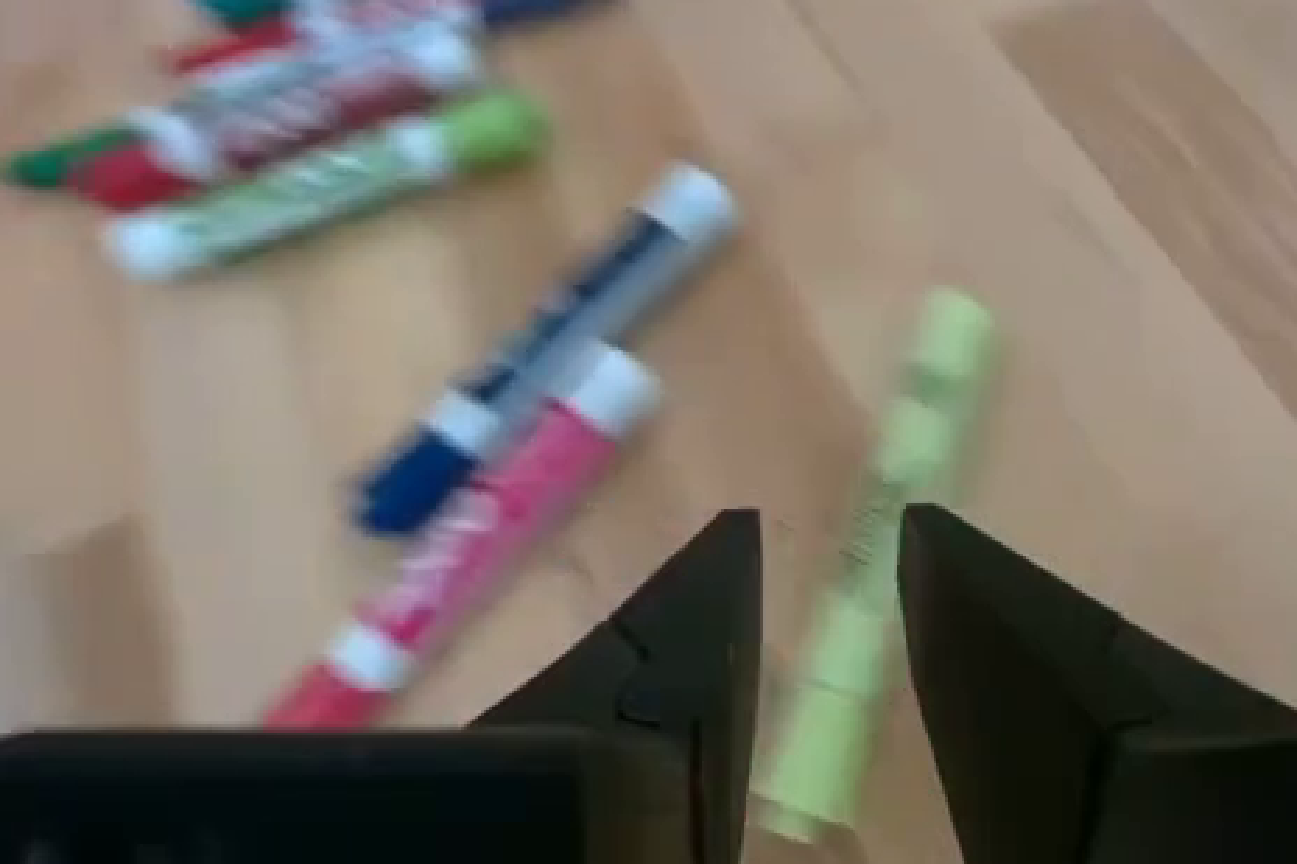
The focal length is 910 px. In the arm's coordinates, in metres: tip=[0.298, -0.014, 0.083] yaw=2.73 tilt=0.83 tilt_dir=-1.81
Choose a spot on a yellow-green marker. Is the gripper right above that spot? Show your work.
Yellow-green marker: pixel (809, 787)
Spot straight below the gripper: (881, 669)
Gap right in the picture: about -0.015 m
Gap up in the picture: about -0.022 m
Picture right, in the arm's axes = (cos(yaw), sin(yaw)) = (cos(2.73), sin(2.73)) = (-0.916, 0.400)
Picture up, in the arm's axes = (-sin(yaw), cos(yaw)) = (-0.400, -0.916)
Move = gap right * picture right + gap up * picture up = -0.015 * (-0.916, 0.400) + (-0.022) * (-0.400, -0.916) = (0.023, 0.014) m
Target = tip + move = (0.298, -0.014) + (0.023, 0.014) = (0.321, 0.000) m
Distance to move = sqrt(0.023^2 + 0.014^2) = 0.027 m
Lined up (within 0.02 m)? 0.027 >= 0.02, so no
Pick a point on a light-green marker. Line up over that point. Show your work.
Light-green marker: pixel (479, 135)
Spot straight below the gripper: (881, 669)
Gap right in the picture: about -0.103 m
Gap up in the picture: about 0.148 m
Picture right, in the arm's axes = (cos(yaw), sin(yaw)) = (cos(2.73), sin(2.73)) = (-0.916, 0.400)
Picture up, in the arm's axes = (-sin(yaw), cos(yaw)) = (-0.400, -0.916)
Move = gap right * picture right + gap up * picture up = -0.103 * (-0.916, 0.400) + 0.148 * (-0.400, -0.916) = (0.035, -0.177) m
Target = tip + move = (0.298, -0.014) + (0.035, -0.177) = (0.333, -0.191) m
Distance to move = sqrt(0.035^2 + (-0.177)^2) = 0.180 m
Already lined up (within 0.02 m)? 0.180 >= 0.02, so no
